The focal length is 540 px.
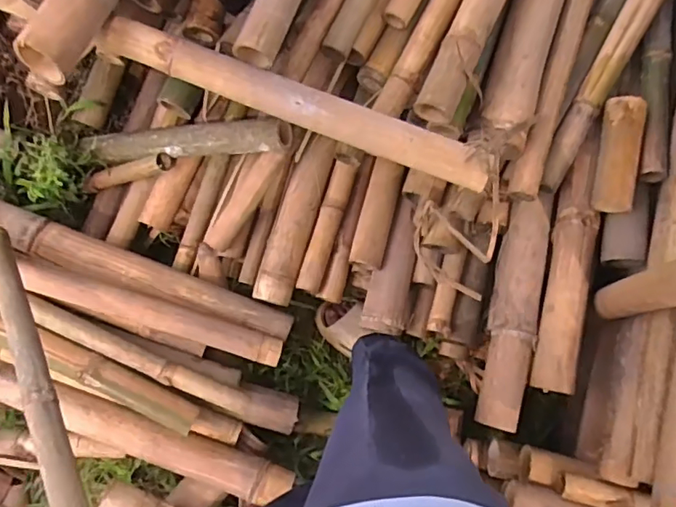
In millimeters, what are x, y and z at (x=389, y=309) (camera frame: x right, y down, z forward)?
(95, 101, 989)

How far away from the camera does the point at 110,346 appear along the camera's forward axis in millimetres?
961

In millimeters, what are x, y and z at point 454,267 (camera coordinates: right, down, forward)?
(214, 26, 996)

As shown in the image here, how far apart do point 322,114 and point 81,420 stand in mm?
768

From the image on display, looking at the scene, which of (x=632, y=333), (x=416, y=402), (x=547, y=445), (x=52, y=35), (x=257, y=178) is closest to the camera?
(x=52, y=35)

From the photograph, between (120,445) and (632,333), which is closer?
(632,333)

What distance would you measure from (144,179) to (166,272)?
0.675 ft

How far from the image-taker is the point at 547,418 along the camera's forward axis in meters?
1.186

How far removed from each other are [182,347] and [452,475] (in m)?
0.657

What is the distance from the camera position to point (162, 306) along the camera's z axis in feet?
3.192

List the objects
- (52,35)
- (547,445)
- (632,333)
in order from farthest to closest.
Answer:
(547,445) > (632,333) > (52,35)

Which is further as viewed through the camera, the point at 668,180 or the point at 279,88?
the point at 668,180

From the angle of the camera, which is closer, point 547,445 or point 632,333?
point 632,333

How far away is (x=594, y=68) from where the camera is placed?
2.938 feet

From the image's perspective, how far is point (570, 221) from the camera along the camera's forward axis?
0.896 meters

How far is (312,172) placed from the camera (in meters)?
1.015

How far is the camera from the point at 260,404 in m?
1.040

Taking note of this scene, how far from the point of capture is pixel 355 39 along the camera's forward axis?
2.537 feet

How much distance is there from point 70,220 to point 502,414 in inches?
36.32

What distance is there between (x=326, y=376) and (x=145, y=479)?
1.397 ft

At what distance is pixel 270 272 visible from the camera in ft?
3.274

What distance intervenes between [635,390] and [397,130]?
20.36 inches

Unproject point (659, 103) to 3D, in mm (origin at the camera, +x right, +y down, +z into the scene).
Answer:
(523, -244, 883)
